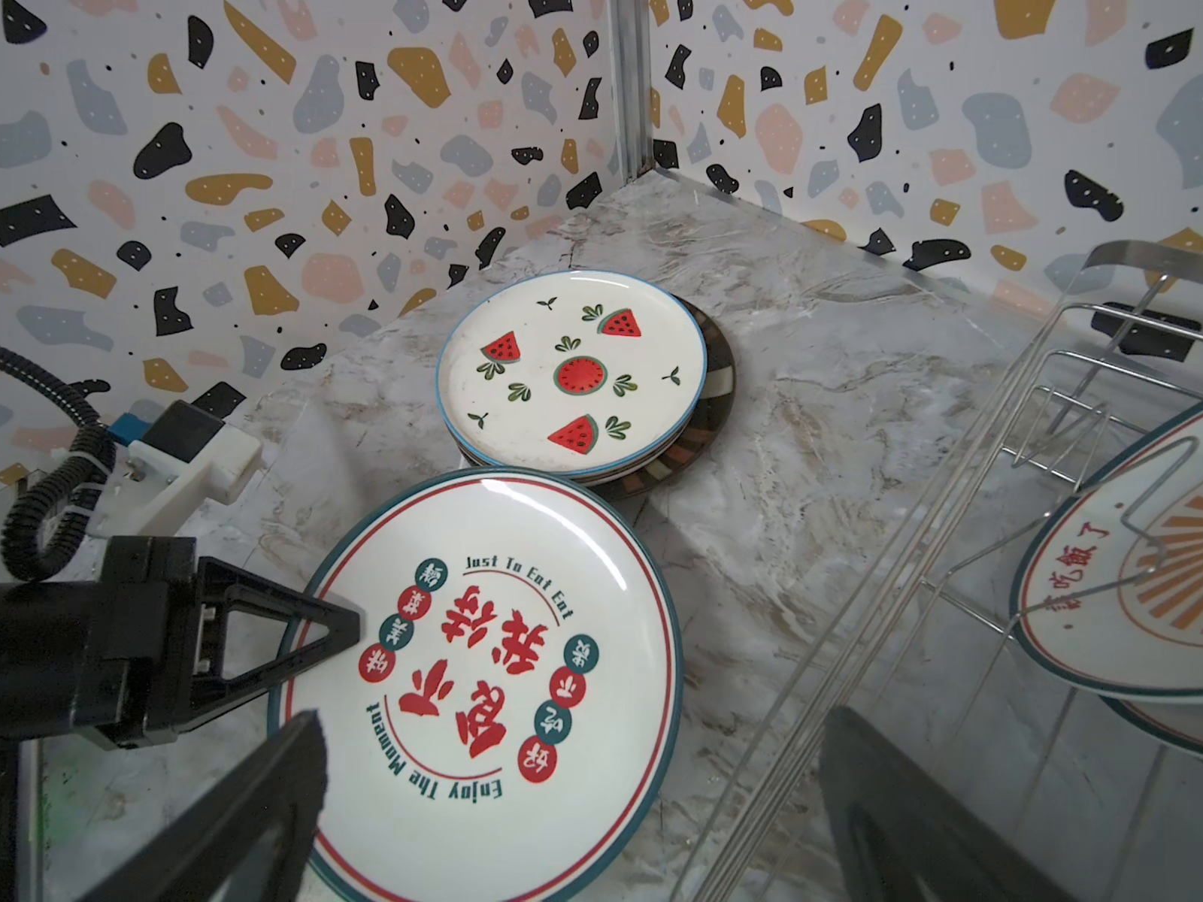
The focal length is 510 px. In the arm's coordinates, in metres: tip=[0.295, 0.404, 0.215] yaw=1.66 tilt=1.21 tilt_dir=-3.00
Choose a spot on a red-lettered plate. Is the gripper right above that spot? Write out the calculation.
Red-lettered plate: at (498, 706)
Going straight down, the gripper lands at: (637, 859)
Error right in the picture ≈ -0.067 m
Error up in the picture ≈ 0.059 m
Picture right, in the arm's axes = (cos(yaw), sin(yaw)) = (cos(1.66), sin(1.66)) = (-0.089, 0.996)
Picture up, in the arm's axes = (-sin(yaw), cos(yaw)) = (-0.996, -0.089)
Move = error right × picture right + error up × picture up = -0.067 × (-0.089, 0.996) + 0.059 × (-0.996, -0.089) = (-0.053, -0.072) m
Goal = tip + move = (0.295, 0.404) + (-0.053, -0.072) = (0.242, 0.332) m
Length of the move = √((-0.053)² + (-0.072)²) = 0.089 m
Lined up (within 0.02 m)? 0.089 ≥ 0.02, so no
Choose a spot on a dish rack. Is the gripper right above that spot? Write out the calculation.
Dish rack: at (1129, 818)
Going straight down, the gripper lands at: (637, 859)
Error right in the picture ≈ 0.217 m
Error up in the picture ≈ 0.012 m
Picture right, in the arm's axes = (cos(yaw), sin(yaw)) = (cos(1.66), sin(1.66)) = (-0.089, 0.996)
Picture up, in the arm's axes = (-sin(yaw), cos(yaw)) = (-0.996, -0.089)
Move = error right × picture right + error up × picture up = 0.217 × (-0.089, 0.996) + 0.012 × (-0.996, -0.089) = (-0.031, 0.215) m
Goal = tip + move = (0.295, 0.404) + (-0.031, 0.215) = (0.264, 0.619) m
Length of the move = √((-0.031)² + 0.215²) = 0.217 m
Lined up (within 0.02 m)? 0.217 ≥ 0.02, so no
